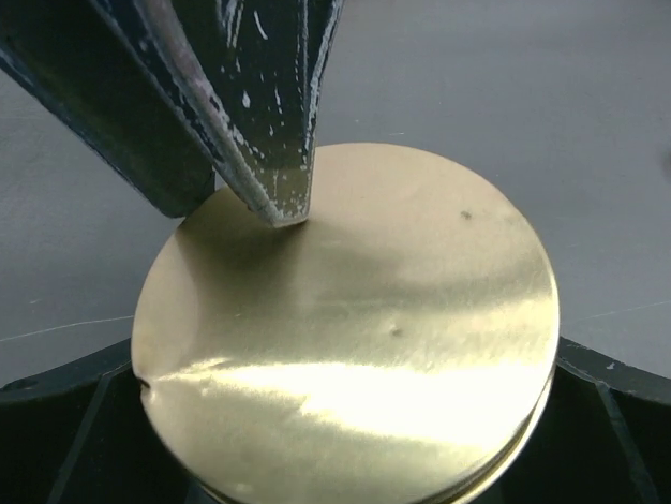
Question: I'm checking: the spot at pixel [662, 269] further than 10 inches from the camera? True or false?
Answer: false

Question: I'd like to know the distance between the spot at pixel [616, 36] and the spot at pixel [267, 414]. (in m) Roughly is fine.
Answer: 0.29 meters

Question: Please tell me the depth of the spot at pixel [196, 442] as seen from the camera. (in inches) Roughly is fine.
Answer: 3 inches

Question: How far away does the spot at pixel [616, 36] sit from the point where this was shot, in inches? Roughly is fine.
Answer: 9 inches

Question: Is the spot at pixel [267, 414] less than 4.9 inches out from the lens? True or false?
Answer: true

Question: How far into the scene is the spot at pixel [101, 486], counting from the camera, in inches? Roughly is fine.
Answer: 3 inches

